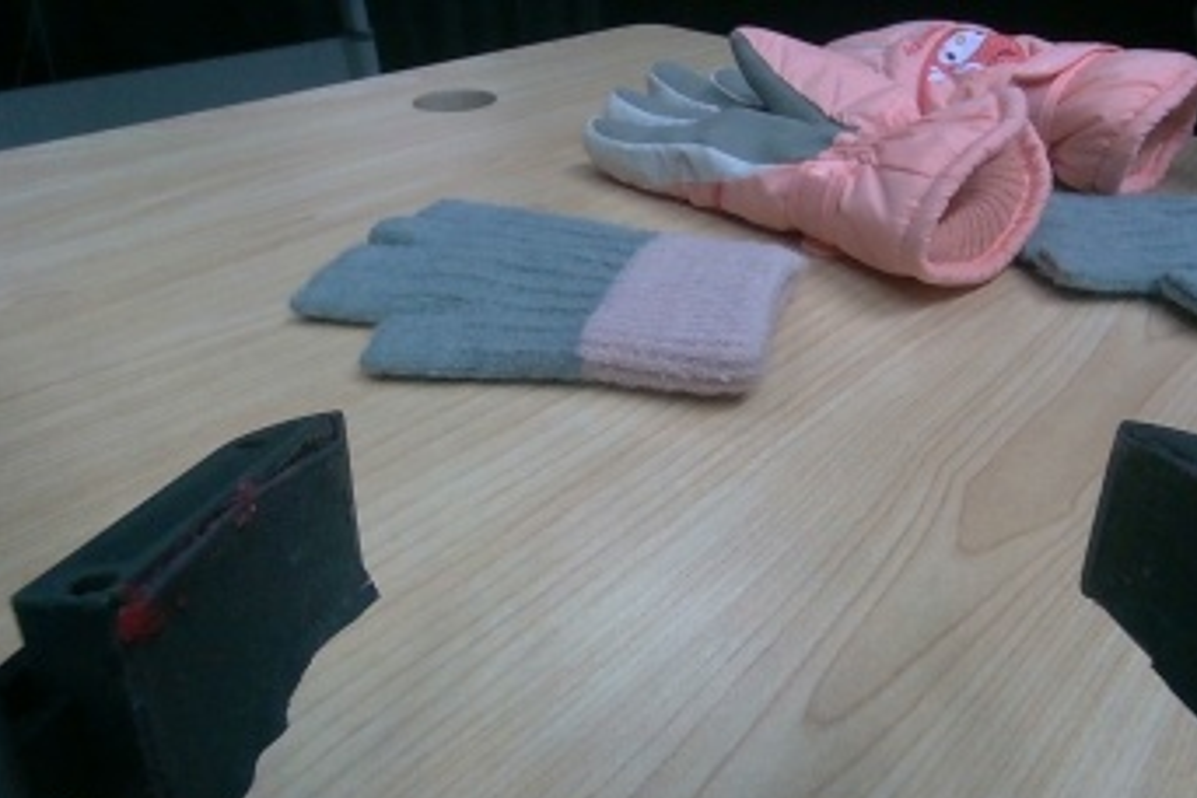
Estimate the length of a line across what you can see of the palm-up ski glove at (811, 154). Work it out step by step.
Physical size ≈ 19.2 cm
Endpoints: (606, 114), (1046, 201)
Size in pixels = √((1046 - 606)² + (201 - 114)²) = 449 px
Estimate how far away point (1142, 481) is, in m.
0.083
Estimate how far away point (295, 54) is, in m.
1.536
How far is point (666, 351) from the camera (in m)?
0.216
